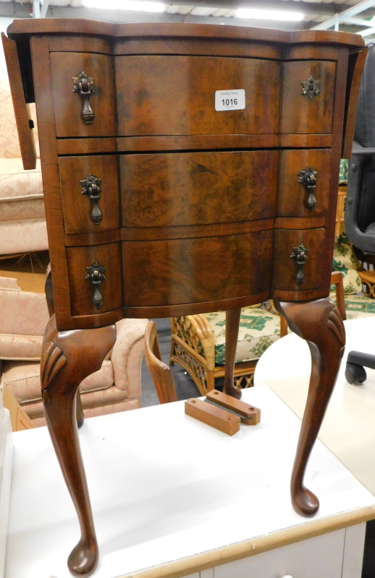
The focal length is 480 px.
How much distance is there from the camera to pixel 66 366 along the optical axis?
2.30 feet

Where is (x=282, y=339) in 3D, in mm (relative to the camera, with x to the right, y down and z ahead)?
(338, 179, 1707)

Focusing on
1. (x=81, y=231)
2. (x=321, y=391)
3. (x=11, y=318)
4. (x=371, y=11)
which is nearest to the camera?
(x=81, y=231)

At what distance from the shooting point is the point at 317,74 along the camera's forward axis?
695mm

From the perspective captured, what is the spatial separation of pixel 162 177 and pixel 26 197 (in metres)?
1.12

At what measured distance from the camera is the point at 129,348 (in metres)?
1.70

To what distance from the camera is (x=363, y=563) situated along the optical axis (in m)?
1.21

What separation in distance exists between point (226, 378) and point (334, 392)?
0.32m

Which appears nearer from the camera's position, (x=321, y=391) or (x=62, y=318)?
(x=62, y=318)

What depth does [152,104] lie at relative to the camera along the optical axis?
25.4 inches

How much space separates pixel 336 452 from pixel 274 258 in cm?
50

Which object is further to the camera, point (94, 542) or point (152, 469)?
point (152, 469)

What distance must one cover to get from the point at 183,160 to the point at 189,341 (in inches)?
72.3

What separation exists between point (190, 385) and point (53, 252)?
203 cm

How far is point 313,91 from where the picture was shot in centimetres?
70

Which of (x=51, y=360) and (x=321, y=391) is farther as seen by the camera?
(x=321, y=391)

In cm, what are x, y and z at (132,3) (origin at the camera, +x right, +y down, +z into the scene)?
(-39, -203, 342)

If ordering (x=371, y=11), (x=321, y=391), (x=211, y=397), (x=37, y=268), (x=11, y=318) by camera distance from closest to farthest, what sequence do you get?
(x=321, y=391), (x=211, y=397), (x=11, y=318), (x=37, y=268), (x=371, y=11)

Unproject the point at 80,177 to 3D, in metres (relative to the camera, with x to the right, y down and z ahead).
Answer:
(-0.14, -0.15, 0.64)

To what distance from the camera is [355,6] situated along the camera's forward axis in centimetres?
365

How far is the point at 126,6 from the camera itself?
3.36 meters

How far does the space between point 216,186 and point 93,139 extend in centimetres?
19

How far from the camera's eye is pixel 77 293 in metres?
0.69
